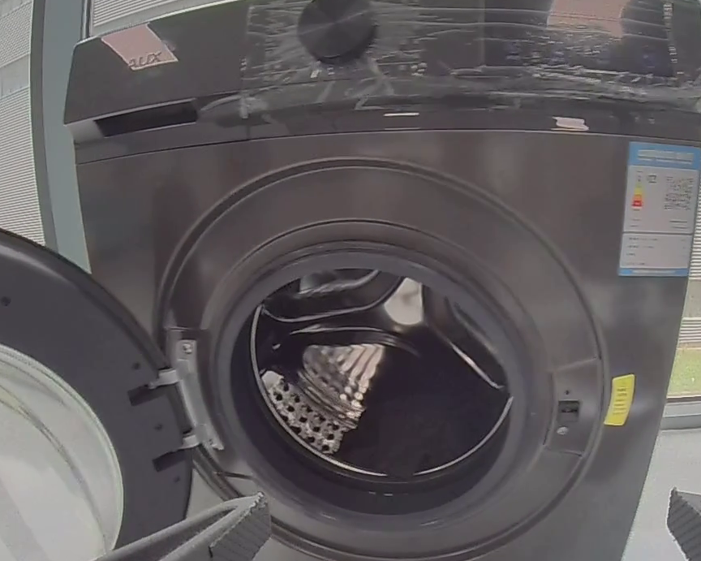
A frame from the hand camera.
### Can you tell how far pixel (308,2) is from the camera in meters? Round it.
0.31 m.

### Can you tell how far pixel (156,424) is from the camera in meters? Round it.
0.40 m.

### Can you tell how far pixel (449,226) is from the camera in meters? Round it.
0.33 m.

### Can you tell how far pixel (205,160) is from the camera in meters? Round it.
0.36 m.

### Can you tell how far pixel (255,185) is from the camera in meters? Round it.
0.36 m.

